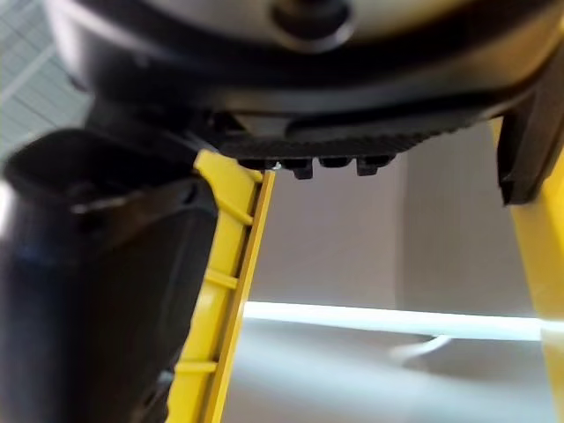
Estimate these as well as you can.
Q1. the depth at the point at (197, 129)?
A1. 6.0 cm from the camera.

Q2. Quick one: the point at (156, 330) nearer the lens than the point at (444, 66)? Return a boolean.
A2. false

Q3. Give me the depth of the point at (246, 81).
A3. Approximately 4.9 cm.

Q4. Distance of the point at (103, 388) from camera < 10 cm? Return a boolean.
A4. true

